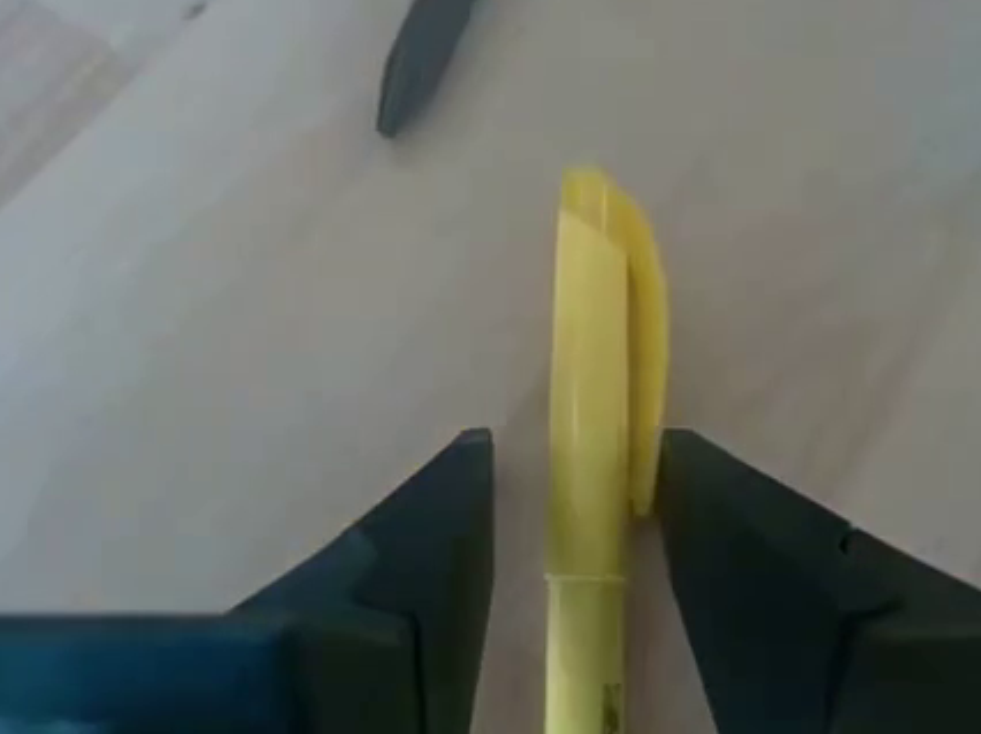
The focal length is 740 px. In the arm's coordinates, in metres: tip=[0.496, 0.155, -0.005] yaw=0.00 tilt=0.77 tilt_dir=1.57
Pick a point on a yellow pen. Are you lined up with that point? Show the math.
Yellow pen: pixel (588, 385)
Going straight down, the gripper lands at: (576, 482)
Gap right in the picture ≈ 0.000 m
Gap up in the picture ≈ 0.009 m
Picture right, in the arm's axes = (cos(yaw), sin(yaw)) = (cos(0.00), sin(0.00)) = (1.000, 0.000)
Picture up, in the arm's axes = (-sin(yaw), cos(yaw)) = (0.000, 1.000)
Move = gap right × picture right + gap up × picture up = 0.000 × (1.000, 0.000) + 0.009 × (0.000, 1.000) = (0.000, 0.009) m
Target = tip + move = (0.496, 0.155) + (0.000, 0.009) = (0.496, 0.164) m
Distance to move = √(0.000² + 0.009²) = 0.009 m
Lined up (within 0.02 m)? 0.009 < 0.02, so yes
